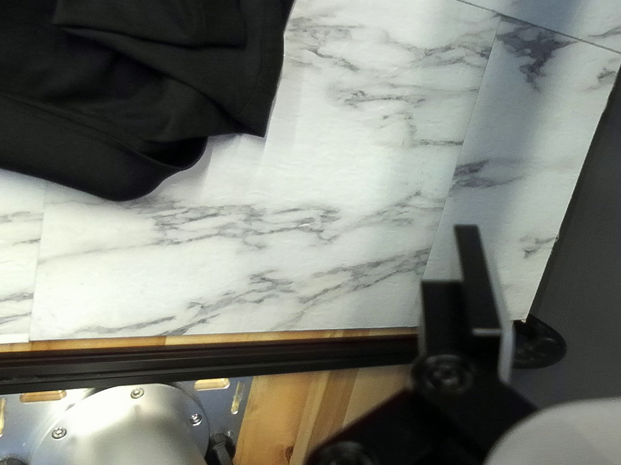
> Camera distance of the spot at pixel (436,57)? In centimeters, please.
~51.4 centimeters
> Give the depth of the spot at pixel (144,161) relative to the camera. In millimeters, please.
~413 millimeters
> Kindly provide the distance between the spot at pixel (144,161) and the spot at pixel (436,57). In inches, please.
~9.2 inches
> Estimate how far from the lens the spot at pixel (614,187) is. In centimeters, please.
~63.2 centimeters
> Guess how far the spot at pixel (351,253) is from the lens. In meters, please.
~0.551 meters
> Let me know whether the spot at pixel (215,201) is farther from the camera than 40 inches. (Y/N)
N
